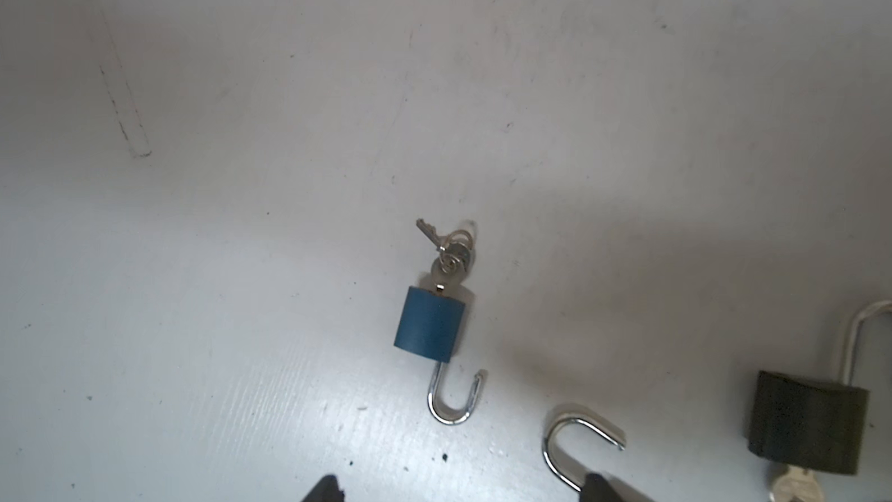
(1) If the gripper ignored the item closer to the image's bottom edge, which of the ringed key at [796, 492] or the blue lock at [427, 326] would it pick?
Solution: the blue lock
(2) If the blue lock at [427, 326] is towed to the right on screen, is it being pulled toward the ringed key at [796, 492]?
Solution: yes
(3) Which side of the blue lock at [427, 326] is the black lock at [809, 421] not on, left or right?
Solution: left
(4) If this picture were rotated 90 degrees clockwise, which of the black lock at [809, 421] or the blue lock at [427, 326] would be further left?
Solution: the black lock
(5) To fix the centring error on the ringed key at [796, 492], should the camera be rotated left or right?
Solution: right
